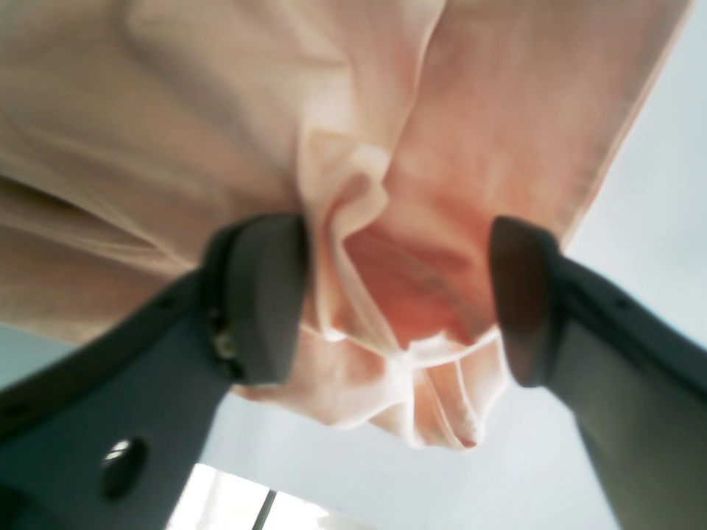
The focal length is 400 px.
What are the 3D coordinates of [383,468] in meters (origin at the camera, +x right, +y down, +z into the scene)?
(0.014, 0.094, 0.185)

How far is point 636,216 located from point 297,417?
168 millimetres

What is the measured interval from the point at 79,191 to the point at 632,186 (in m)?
0.194

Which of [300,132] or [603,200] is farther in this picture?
[603,200]

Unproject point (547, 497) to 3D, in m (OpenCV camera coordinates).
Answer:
(0.091, 0.109, 0.180)

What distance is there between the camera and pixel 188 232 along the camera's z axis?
0.125 metres

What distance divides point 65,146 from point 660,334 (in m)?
0.151

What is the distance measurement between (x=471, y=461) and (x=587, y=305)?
0.137 m

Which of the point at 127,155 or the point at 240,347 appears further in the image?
the point at 127,155

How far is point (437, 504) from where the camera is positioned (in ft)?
0.609

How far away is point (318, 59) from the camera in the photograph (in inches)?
4.26

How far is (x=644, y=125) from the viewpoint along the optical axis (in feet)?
0.483

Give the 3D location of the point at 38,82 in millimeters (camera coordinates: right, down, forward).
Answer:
(-85, -50, 118)

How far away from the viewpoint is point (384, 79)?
0.109 meters

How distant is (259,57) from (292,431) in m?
0.151

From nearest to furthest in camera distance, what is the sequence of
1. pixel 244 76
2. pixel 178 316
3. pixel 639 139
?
pixel 178 316
pixel 244 76
pixel 639 139

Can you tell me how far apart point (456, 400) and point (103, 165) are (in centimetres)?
13.4

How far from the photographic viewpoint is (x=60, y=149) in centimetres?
12.2

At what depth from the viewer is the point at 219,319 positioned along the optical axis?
0.084 m

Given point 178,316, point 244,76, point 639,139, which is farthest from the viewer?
point 639,139

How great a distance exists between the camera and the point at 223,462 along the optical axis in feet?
0.636

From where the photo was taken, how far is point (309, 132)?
0.111 m
